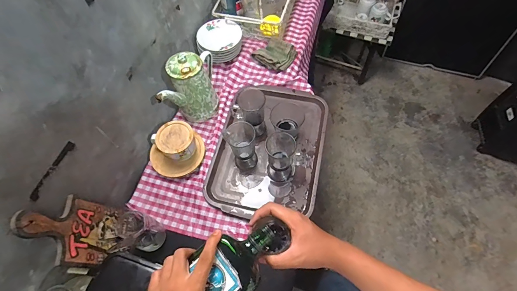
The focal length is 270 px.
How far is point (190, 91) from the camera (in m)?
0.769
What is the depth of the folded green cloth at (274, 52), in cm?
94.1
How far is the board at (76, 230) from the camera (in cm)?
58.7
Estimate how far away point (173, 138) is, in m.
0.738
